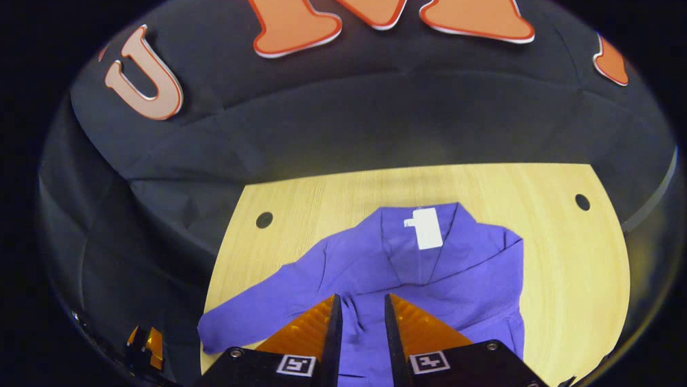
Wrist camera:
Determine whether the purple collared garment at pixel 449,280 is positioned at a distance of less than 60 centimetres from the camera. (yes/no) yes
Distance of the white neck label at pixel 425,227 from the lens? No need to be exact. 42 centimetres
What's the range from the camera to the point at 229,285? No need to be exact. 44 centimetres
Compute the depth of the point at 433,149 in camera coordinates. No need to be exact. 44 centimetres
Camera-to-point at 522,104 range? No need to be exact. 25 centimetres
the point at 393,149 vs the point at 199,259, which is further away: the point at 199,259
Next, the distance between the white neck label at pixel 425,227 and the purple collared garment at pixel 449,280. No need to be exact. 13 centimetres
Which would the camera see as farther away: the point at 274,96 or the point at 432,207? the point at 432,207
